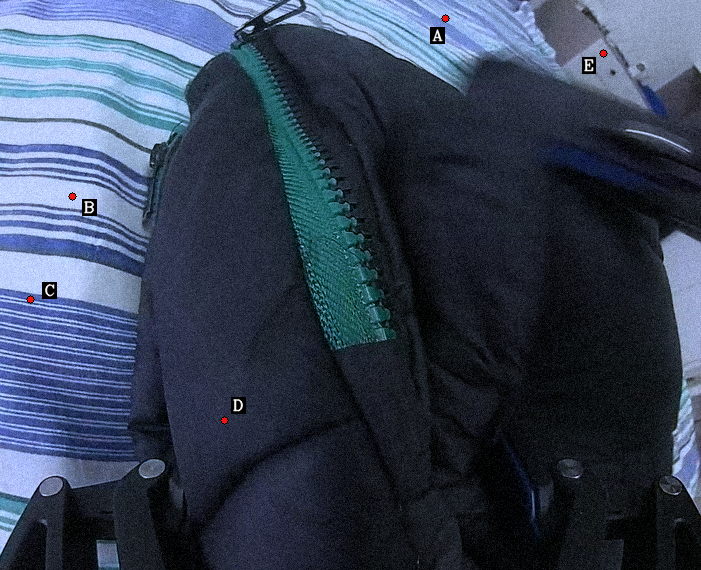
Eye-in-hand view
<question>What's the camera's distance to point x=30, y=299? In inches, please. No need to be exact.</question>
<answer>The depth is 4 in.</answer>
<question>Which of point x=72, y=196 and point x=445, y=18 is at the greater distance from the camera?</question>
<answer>I think point x=445, y=18.</answer>
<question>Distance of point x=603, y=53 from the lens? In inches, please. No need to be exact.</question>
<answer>The camera is 47 in from point x=603, y=53.</answer>
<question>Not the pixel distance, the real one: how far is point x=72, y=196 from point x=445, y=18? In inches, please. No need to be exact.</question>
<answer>Around 26 in, point to point.</answer>
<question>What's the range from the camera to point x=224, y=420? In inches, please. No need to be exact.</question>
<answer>3 in from the camera.</answer>
